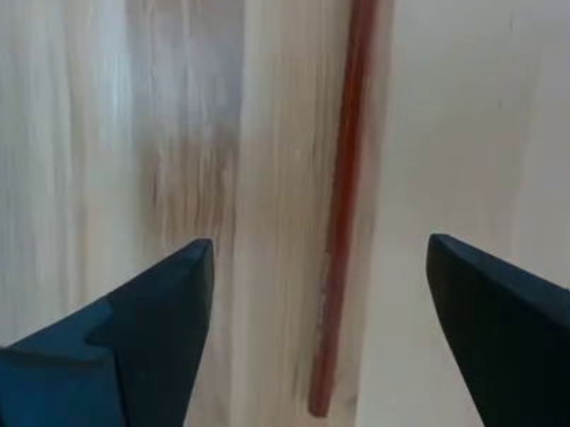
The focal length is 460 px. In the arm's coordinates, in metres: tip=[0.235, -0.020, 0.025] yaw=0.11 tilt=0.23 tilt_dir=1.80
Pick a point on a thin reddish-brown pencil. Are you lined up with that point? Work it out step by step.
Thin reddish-brown pencil: pixel (350, 160)
Where the gripper would land: (311, 223)
Gap right in the picture ≈ 0.011 m
Gap up in the picture ≈ 0.020 m
Picture right, in the arm's axes = (cos(yaw), sin(yaw)) = (cos(0.11), sin(0.11)) = (0.994, 0.110)
Picture up, in the arm's axes = (-sin(yaw), cos(yaw)) = (-0.110, 0.994)
Move = gap right × picture right + gap up × picture up = 0.011 × (0.994, 0.110) + 0.020 × (-0.110, 0.994) = (0.009, 0.021) m
Goal = tip + move = (0.235, -0.020) + (0.009, 0.021) = (0.244, 0.001) m
Distance to move = √(0.009² + 0.021²) = 0.023 m
Lined up (within 0.02 m)? 0.023 ≥ 0.02, so no
